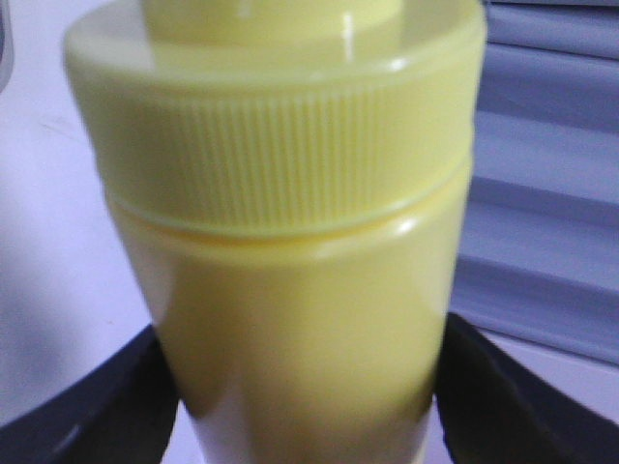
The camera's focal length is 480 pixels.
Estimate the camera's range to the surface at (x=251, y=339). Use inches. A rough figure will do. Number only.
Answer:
3
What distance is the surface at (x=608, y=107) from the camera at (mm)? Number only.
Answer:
774
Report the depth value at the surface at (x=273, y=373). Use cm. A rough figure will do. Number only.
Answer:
8
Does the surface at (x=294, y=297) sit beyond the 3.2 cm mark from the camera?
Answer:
yes
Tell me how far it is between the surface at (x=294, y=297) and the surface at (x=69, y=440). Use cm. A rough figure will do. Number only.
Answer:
4
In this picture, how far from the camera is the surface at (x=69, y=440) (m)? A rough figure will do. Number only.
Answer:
0.07
